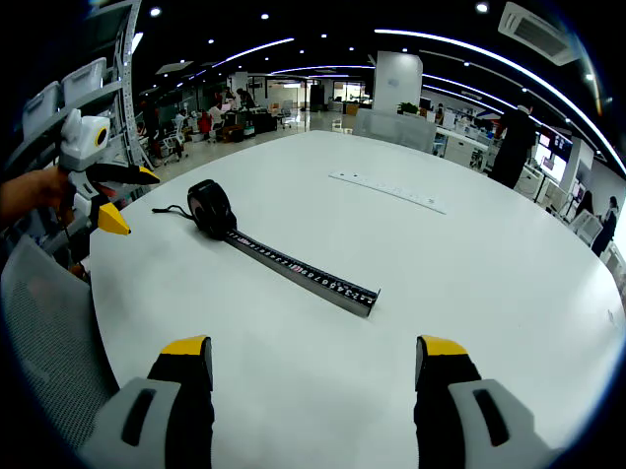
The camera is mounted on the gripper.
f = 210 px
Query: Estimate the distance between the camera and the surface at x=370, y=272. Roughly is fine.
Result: approx. 27 cm
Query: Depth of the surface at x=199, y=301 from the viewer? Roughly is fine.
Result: approx. 22 cm
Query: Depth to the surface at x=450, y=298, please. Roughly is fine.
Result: approx. 22 cm
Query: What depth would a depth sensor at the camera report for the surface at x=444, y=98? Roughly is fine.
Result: approx. 428 cm
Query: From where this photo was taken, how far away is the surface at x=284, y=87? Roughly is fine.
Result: approx. 511 cm
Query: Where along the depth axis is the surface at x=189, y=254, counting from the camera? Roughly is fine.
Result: approx. 29 cm
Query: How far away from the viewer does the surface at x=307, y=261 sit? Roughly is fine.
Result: approx. 28 cm
